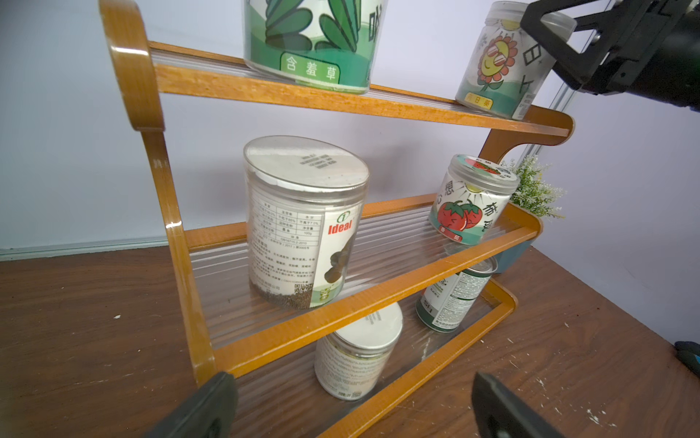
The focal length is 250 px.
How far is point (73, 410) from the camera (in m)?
0.244
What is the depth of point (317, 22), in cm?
12.1
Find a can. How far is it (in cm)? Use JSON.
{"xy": [450, 301], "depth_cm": 35.7}
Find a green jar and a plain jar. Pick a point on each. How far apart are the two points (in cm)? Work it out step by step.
Green jar: at (314, 38), depth ≈ 12.4 cm
Plain jar: at (302, 223), depth ≈ 15.1 cm
Difference in the image plane ≈ 8.7 cm
Depth difference = 15.1 - 12.4 = 2.7 cm
Total distance = √(difference in the image plane² + depth difference²) = √(8.7² + 2.7²) = 9.1 cm
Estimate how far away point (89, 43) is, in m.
0.290
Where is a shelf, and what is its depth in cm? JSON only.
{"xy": [378, 293], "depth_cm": 21.7}
